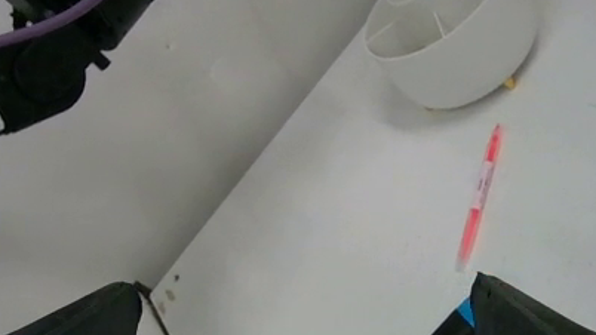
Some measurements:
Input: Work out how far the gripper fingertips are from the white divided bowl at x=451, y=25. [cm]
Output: Approximately 43.0cm
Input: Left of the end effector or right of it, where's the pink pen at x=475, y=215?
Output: Right
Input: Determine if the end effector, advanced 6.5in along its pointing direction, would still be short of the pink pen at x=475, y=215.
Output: Yes
